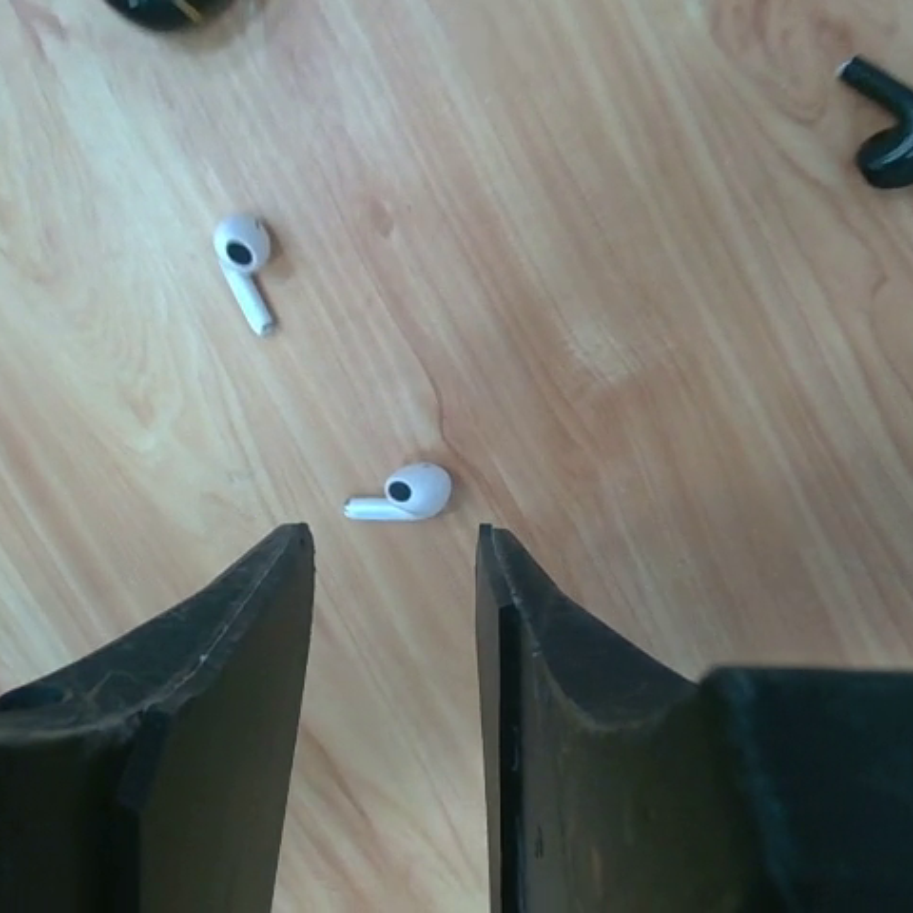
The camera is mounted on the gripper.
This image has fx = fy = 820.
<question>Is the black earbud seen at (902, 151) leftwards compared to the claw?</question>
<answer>No.</answer>
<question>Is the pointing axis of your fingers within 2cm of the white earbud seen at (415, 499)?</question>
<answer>No.</answer>
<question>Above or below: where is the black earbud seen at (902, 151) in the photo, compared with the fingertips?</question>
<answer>Above.</answer>
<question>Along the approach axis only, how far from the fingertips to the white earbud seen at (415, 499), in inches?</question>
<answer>1.9in.</answer>
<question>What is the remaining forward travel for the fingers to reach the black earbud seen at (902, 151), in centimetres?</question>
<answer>8.3cm.</answer>
